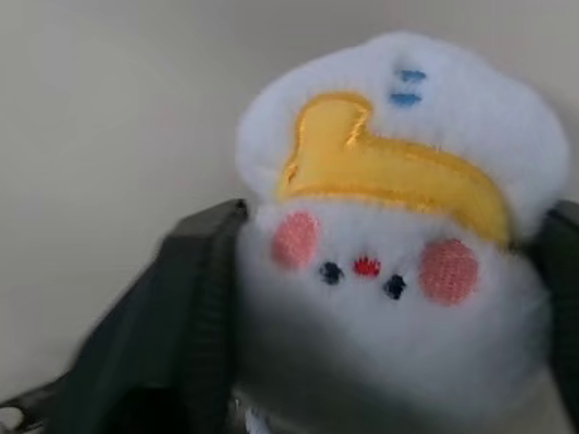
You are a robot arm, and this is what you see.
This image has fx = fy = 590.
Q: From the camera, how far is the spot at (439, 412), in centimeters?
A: The depth is 8.1cm.
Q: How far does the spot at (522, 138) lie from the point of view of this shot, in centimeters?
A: Close to 8.7cm.
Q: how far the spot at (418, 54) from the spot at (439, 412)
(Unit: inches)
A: I get 2.1in.
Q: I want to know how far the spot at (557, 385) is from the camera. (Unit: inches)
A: It's roughly 3.3in from the lens.
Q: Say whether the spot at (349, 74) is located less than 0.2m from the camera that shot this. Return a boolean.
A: true
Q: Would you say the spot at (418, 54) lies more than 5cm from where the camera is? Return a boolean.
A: true
